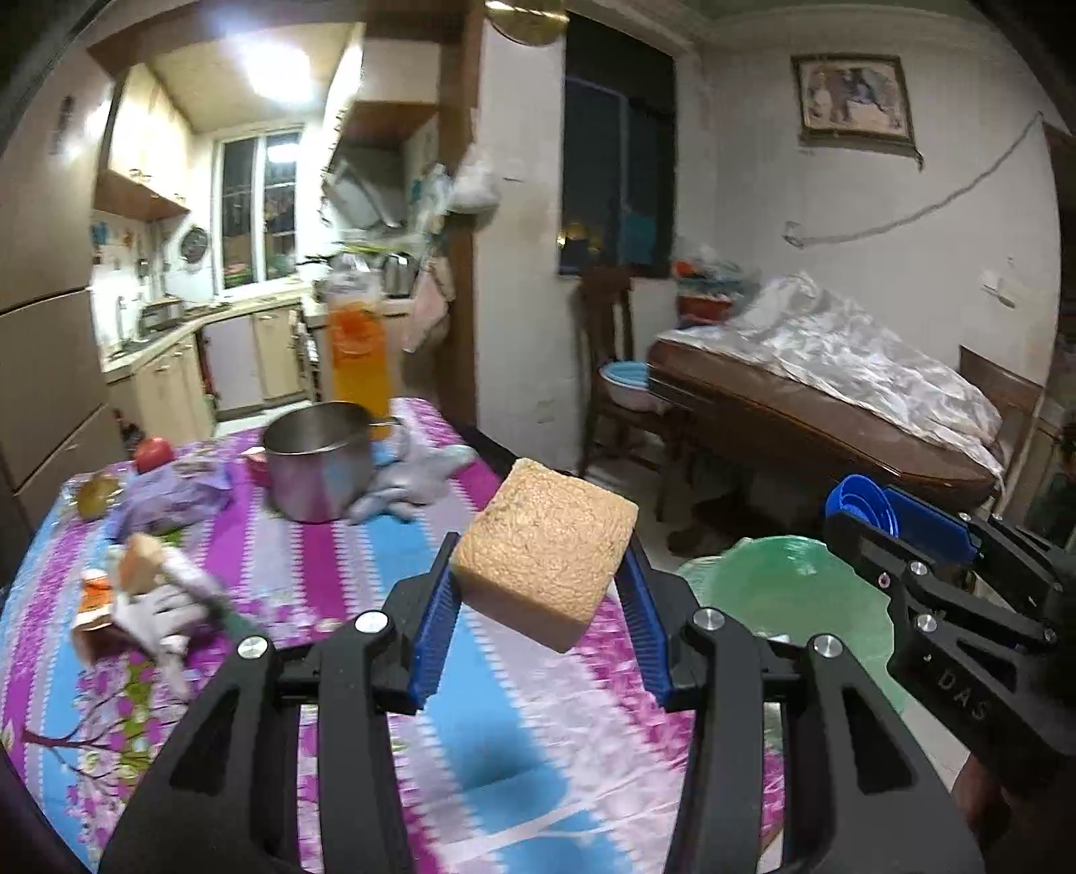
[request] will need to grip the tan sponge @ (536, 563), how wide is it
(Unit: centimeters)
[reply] 3.7 cm
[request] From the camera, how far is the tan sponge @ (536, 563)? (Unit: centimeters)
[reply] 9.8 cm
